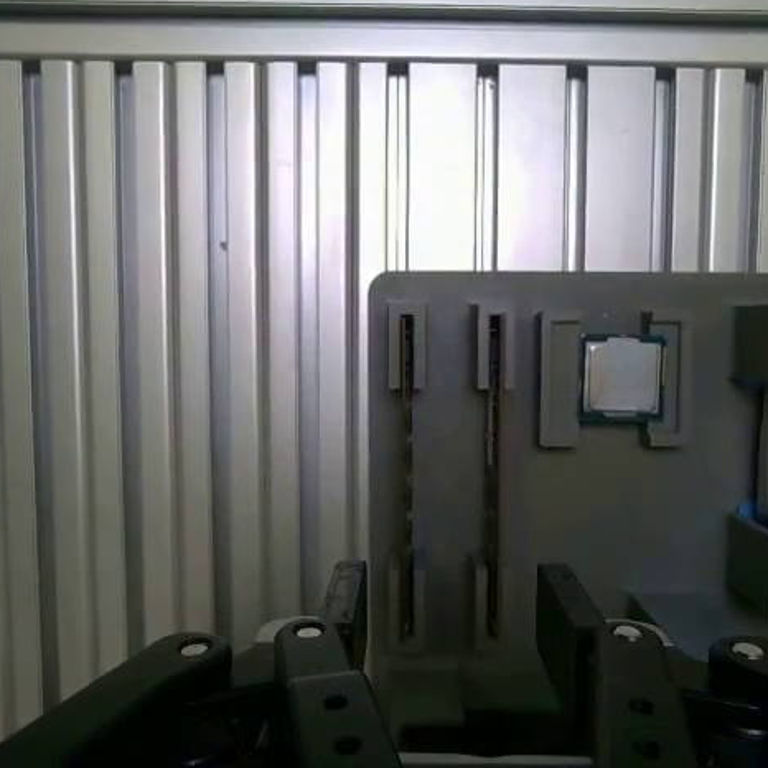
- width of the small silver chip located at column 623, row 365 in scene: 3.3 centimeters.
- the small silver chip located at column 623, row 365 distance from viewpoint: 27.3 centimeters.
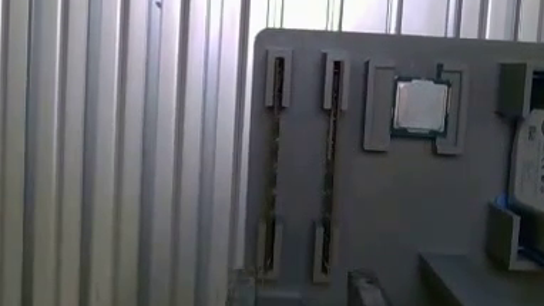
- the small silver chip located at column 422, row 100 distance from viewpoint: 35.5 centimeters.
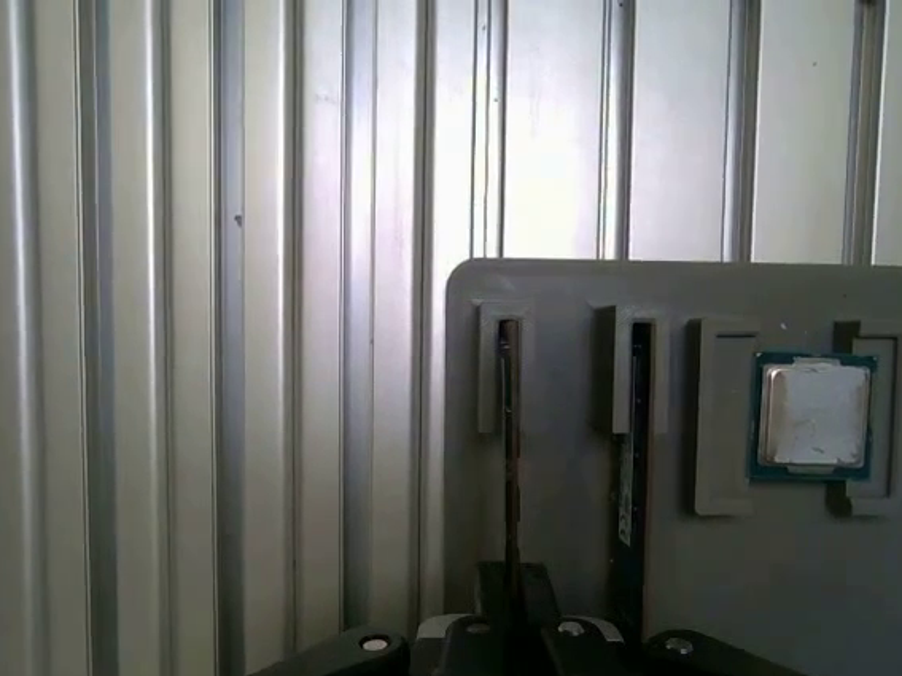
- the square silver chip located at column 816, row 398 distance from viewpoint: 18.0 centimeters.
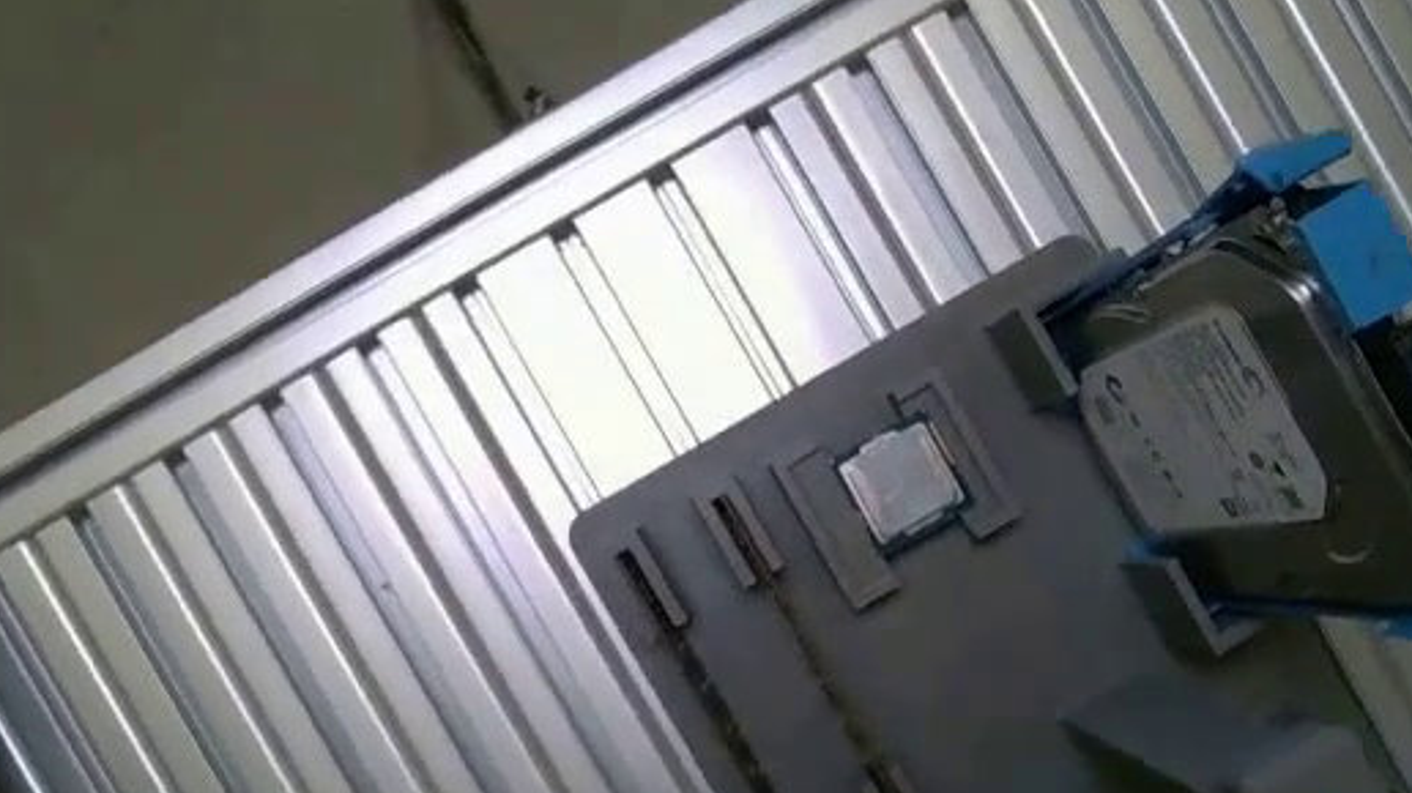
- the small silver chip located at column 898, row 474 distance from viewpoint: 35.8 centimeters.
